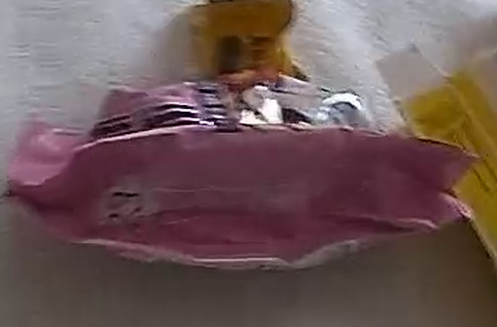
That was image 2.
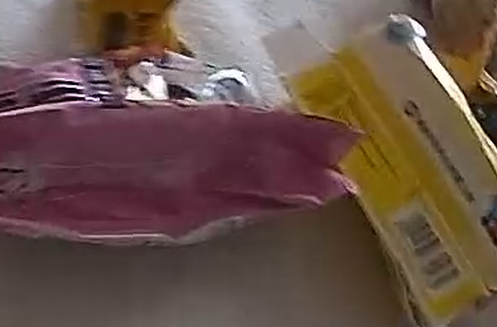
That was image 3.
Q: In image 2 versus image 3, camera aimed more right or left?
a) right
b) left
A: b
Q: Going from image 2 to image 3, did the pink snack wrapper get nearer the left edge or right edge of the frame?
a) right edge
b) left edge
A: b
